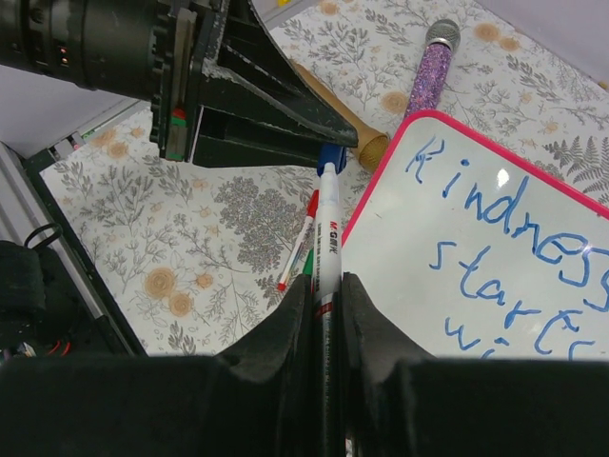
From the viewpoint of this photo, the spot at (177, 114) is 198 mm away.
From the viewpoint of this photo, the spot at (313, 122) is 207 mm away.
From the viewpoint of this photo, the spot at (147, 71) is 202 mm away.
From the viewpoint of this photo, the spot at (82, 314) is 500 mm away.
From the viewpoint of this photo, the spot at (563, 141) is 538 mm away.
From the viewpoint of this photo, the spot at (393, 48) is 637 mm away.
